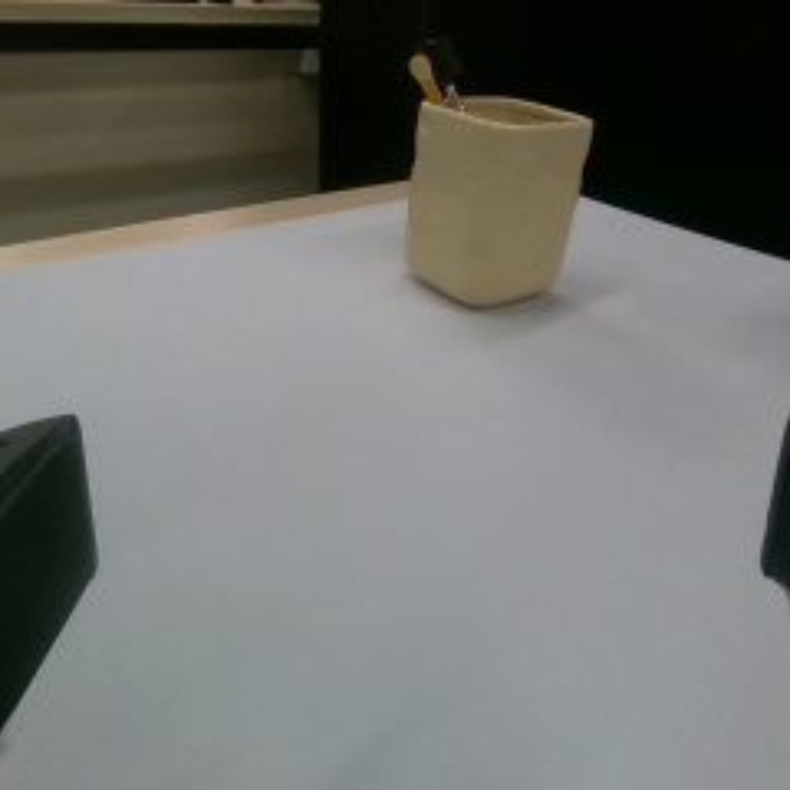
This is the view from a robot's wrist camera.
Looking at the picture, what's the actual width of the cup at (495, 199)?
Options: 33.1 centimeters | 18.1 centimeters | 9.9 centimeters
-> 9.9 centimeters
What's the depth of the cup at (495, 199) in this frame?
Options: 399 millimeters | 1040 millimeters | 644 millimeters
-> 399 millimeters
